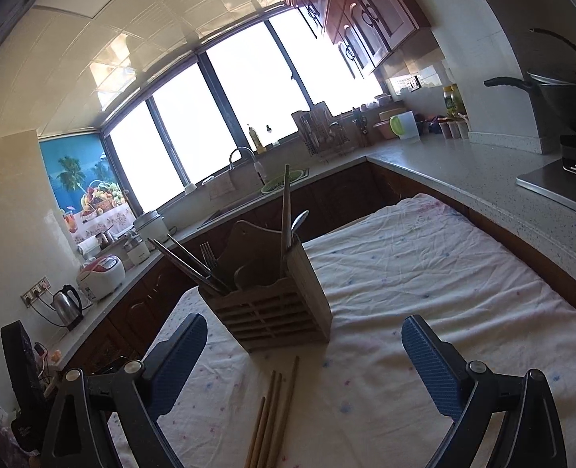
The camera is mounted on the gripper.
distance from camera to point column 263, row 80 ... 1.791 m
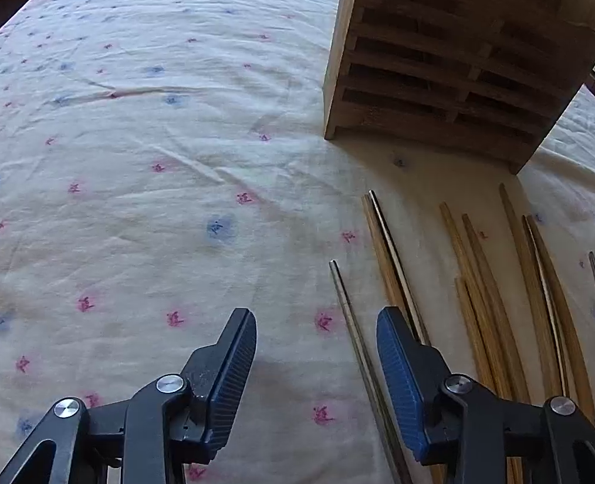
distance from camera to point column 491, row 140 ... 0.194 m
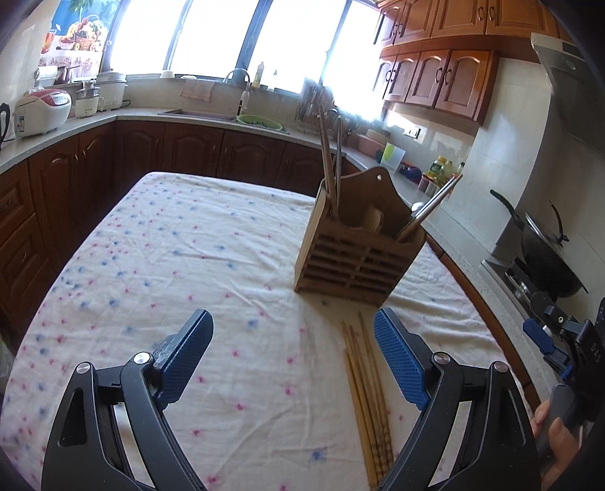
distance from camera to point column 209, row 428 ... 0.144 m
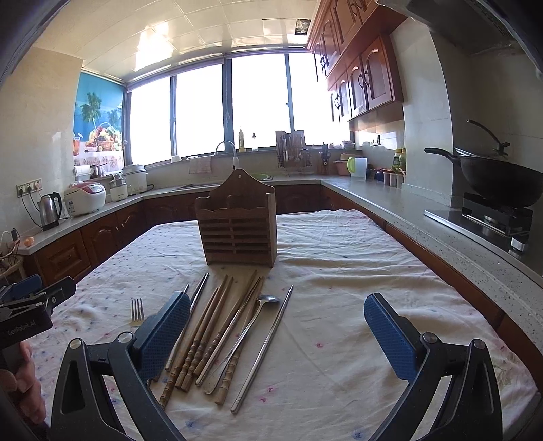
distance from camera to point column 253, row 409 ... 0.136 m
